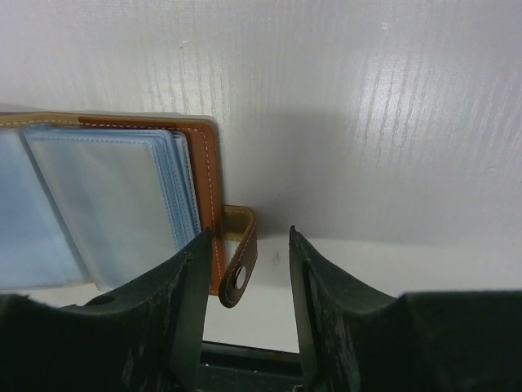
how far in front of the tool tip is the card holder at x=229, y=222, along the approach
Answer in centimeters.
about 0.9 cm
